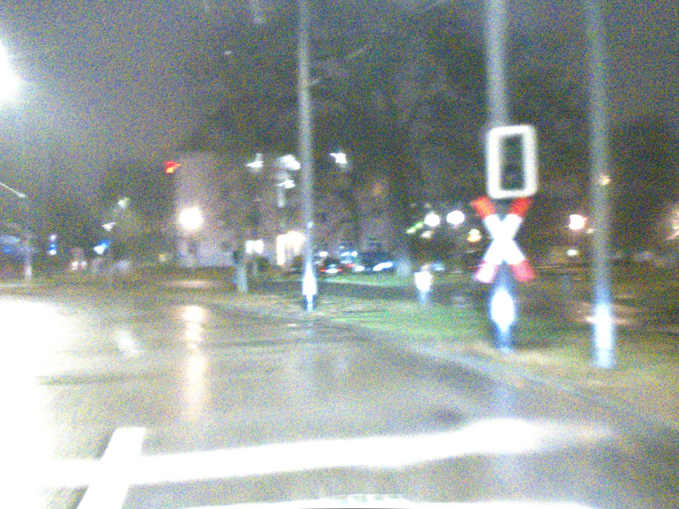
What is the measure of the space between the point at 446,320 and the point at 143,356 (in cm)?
731

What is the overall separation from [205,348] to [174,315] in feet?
24.5

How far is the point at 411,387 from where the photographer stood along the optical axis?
7905mm

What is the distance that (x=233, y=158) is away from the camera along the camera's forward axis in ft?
83.5

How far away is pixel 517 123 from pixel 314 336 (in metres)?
25.6

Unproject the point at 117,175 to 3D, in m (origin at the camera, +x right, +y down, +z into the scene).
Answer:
(-10.34, -3.49, 32.08)

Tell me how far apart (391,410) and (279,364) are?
3043 millimetres

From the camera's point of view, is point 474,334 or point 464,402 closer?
point 464,402

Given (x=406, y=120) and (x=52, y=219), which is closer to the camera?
(x=406, y=120)

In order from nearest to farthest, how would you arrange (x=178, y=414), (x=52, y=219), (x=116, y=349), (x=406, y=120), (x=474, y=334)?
1. (x=178, y=414)
2. (x=116, y=349)
3. (x=474, y=334)
4. (x=406, y=120)
5. (x=52, y=219)

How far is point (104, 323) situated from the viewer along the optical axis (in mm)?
15569

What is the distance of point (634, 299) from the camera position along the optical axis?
66.0 feet

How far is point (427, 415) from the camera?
664 centimetres

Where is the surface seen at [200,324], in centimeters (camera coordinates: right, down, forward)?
(-312, 149, 1550)

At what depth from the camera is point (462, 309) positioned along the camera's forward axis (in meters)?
17.9

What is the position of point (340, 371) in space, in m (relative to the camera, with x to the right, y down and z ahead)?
(0.01, 1.47, 9.07)

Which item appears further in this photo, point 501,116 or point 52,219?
point 52,219

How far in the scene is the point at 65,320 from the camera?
16795 millimetres

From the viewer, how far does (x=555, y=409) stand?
21.9 ft

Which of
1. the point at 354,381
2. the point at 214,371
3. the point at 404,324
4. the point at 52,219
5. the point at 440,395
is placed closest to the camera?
the point at 440,395

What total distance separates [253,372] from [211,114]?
578 inches

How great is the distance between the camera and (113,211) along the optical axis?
32076 millimetres

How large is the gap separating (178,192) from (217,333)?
207 ft
